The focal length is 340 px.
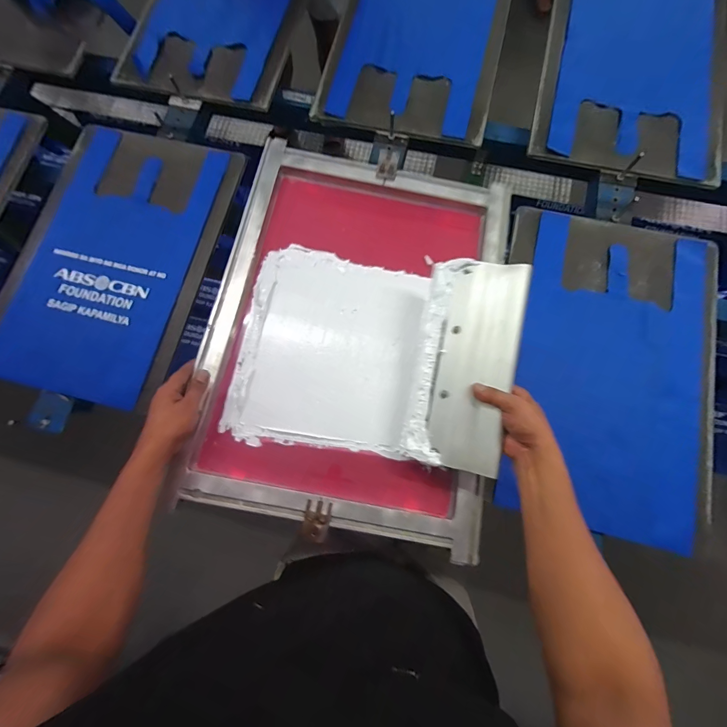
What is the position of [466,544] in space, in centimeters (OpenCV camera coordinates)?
(15.3, 26.8, 49.9)

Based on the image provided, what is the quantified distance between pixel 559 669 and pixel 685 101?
1.094m

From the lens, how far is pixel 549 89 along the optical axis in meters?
0.775

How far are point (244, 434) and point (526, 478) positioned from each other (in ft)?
1.366

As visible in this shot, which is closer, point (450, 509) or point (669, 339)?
point (450, 509)

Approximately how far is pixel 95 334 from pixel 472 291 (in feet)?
2.550

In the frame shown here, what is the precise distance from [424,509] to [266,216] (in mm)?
574

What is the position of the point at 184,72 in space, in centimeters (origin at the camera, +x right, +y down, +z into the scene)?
(-44.2, -71.7, 82.9)

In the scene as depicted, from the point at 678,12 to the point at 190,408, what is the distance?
1.395 metres

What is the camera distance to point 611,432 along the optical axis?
2.104ft

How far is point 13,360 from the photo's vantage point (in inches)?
28.52

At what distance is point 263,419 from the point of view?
55.0 cm

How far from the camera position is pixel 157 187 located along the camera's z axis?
2.494 feet

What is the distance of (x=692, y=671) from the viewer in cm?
136.7

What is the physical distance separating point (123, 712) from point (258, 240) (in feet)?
1.960

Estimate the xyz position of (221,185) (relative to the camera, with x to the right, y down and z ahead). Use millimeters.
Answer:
(-312, -393, 741)

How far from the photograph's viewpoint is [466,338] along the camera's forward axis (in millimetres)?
495

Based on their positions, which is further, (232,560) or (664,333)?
(232,560)

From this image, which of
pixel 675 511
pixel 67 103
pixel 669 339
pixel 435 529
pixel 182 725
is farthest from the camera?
pixel 67 103

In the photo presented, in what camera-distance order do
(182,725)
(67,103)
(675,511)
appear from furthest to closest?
(67,103), (675,511), (182,725)

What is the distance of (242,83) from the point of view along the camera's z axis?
2.642ft

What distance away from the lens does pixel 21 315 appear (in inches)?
27.60

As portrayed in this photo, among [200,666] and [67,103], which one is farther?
[67,103]
